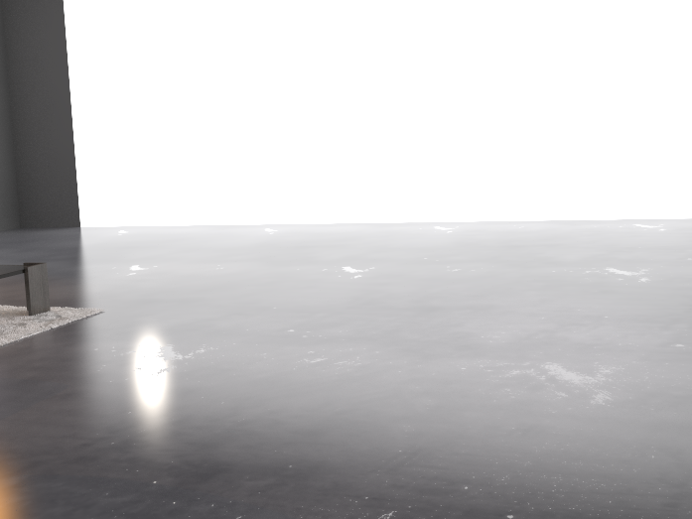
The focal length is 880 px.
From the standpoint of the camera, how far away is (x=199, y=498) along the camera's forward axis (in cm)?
233

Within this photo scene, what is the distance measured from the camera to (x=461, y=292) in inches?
190

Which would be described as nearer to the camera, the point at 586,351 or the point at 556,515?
the point at 556,515

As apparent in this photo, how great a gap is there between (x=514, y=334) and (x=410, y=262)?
85.2 inches

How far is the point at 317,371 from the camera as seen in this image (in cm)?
344

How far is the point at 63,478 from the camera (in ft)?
8.26

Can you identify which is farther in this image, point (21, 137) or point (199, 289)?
point (21, 137)

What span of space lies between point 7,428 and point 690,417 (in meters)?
2.18

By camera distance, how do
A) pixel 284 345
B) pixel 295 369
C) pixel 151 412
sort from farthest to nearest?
pixel 284 345, pixel 295 369, pixel 151 412

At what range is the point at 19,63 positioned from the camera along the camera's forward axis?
32.1 feet

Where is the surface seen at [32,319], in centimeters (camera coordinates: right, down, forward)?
(-167, 31, 474)

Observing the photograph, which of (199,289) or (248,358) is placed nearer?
(248,358)

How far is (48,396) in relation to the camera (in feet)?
10.9

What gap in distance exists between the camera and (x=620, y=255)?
5.72 m

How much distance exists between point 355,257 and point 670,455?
401cm

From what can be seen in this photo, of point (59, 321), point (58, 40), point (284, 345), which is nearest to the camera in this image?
point (284, 345)

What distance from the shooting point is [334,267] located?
593cm

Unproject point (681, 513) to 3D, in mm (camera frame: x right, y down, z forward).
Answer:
(771, 581, 2086)

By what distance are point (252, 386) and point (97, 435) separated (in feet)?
2.06

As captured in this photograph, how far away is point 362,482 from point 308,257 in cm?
414

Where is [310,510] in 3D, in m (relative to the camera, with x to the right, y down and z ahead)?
(-0.09, 0.61, 2.22)

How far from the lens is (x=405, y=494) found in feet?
7.47

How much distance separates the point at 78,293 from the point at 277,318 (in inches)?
66.9
